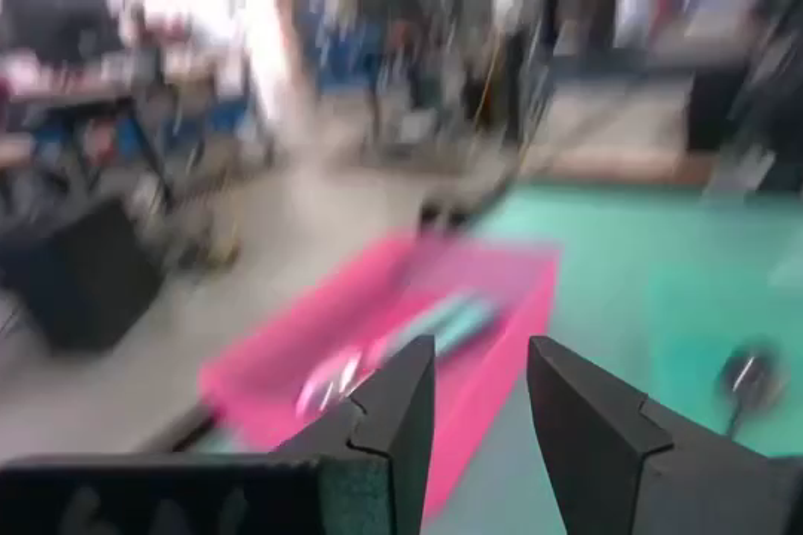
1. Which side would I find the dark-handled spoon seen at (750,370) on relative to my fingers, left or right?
Right, no doubt.
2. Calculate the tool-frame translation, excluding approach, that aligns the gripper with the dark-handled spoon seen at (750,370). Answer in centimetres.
You'd move 20.8 cm to the right and 12.4 cm down.
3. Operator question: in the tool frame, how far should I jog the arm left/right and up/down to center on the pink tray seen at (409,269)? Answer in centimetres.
The sideways and vertical offset from the gripper's axis to the pink tray seen at (409,269) is 4.2 cm to the left and 11.5 cm down.
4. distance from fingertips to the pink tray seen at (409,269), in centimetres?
40.1 cm, roughly.
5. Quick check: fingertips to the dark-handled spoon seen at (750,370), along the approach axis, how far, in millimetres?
196 mm from the fingertips.
